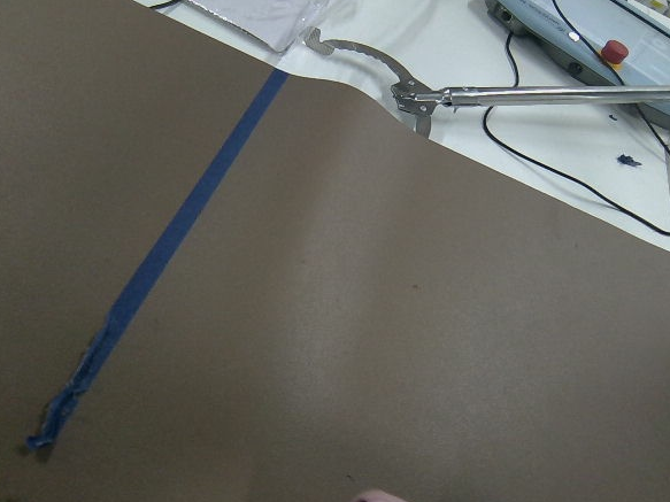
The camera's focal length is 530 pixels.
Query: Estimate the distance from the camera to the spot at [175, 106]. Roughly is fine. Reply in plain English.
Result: The spot at [175, 106] sits about 30 cm away.
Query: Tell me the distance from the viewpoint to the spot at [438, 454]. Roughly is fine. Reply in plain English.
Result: It's 23 cm away.
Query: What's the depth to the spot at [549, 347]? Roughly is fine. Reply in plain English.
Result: Estimated at 29 cm.
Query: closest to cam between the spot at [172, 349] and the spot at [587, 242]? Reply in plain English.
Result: Pretty sure it's the spot at [172, 349].
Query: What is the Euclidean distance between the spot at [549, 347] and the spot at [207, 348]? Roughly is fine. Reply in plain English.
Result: My estimate is 18 cm.
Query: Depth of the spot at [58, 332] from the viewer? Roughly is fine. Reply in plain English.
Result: About 22 cm.
